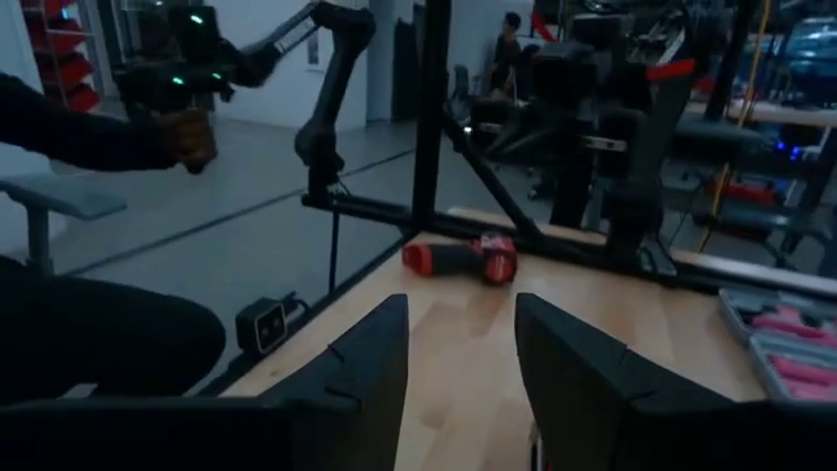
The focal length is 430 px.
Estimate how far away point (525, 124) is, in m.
0.415
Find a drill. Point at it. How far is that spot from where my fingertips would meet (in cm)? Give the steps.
Where the fingertips would meet: at (463, 310), depth: about 10.9 cm
Drill: at (484, 259), depth: about 63.5 cm
Forward = object depth - fingertip depth = 63.5 - 10.9 = 52.6 cm
Right of the fingertips: about 8.2 cm
Down from the fingertips: about 1.4 cm
Total distance = sqrt(forward^2 + right^2 + down^2) = sqrt(52.6^2 + 8.2^2 + 1.4^2) = 53.3 cm
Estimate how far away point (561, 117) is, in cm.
39.3
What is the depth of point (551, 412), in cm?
8.2
